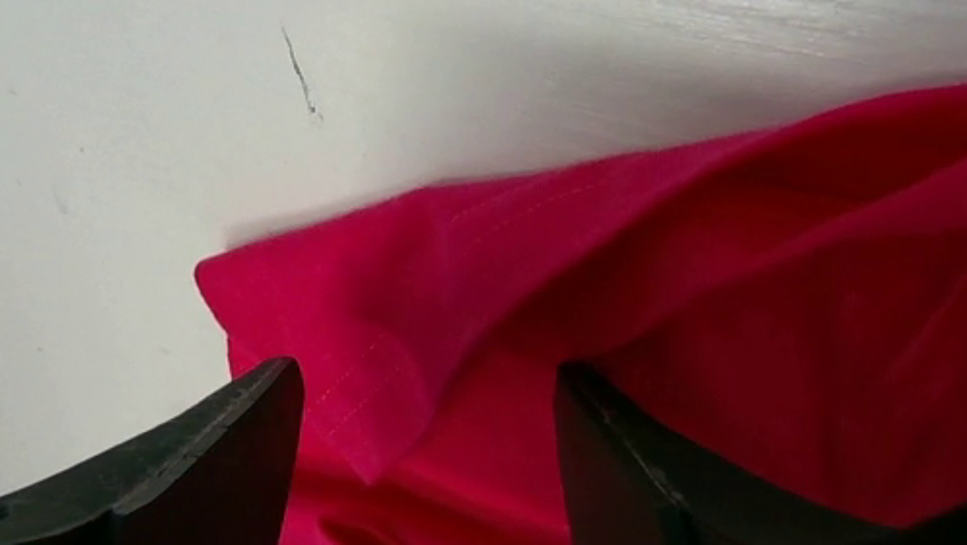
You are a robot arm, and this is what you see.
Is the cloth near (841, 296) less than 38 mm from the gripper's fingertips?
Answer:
No.
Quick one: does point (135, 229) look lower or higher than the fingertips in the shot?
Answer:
Higher.
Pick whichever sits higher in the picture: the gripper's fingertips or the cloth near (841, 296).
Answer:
The cloth near (841, 296).
